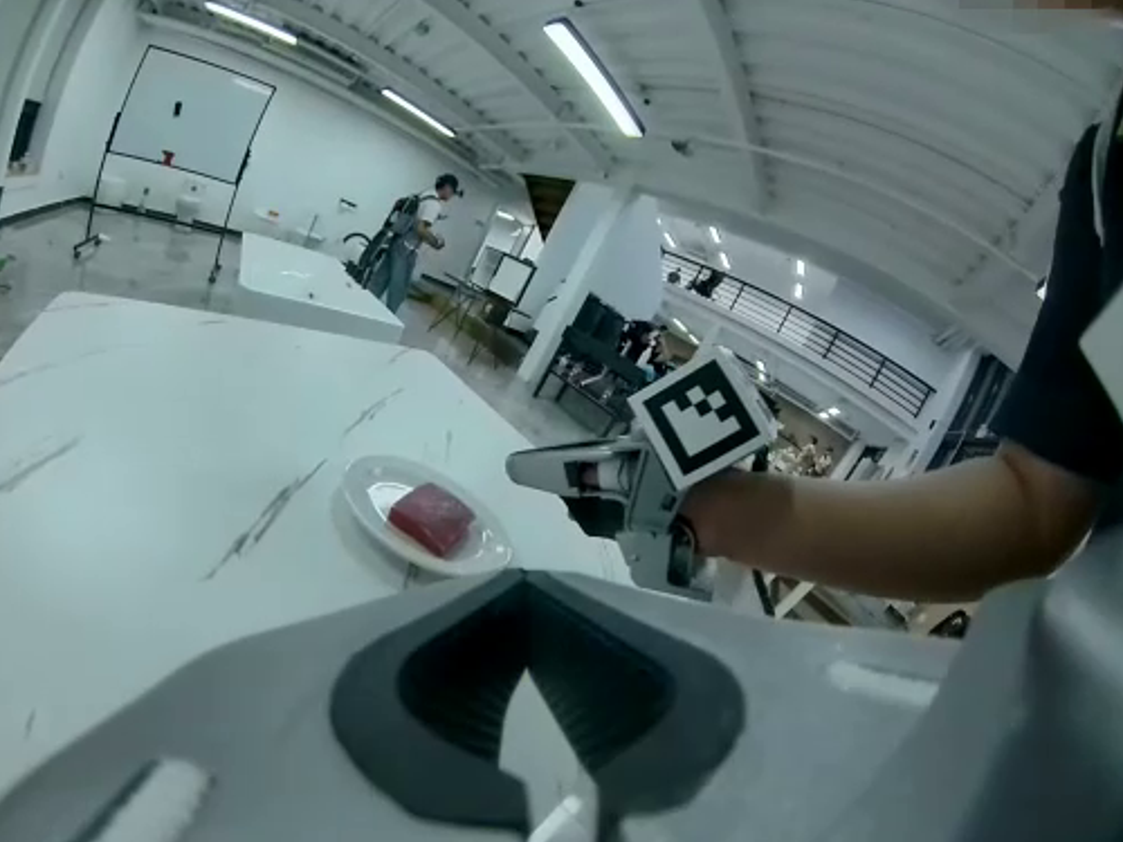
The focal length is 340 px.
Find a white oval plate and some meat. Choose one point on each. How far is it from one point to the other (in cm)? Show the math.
White oval plate: pixel (373, 481), depth ≈ 32.3 cm
Meat: pixel (430, 513), depth ≈ 30.7 cm
Difference in the image plane ≈ 6.7 cm
Depth difference = 32.3 - 30.7 = 1.6 cm
Total distance = √(difference in the image plane² + depth difference²) = √(6.7² + 1.6²) = 6.9 cm
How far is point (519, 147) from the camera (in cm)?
433.3
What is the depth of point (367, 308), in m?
1.704
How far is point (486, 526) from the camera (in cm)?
35.1
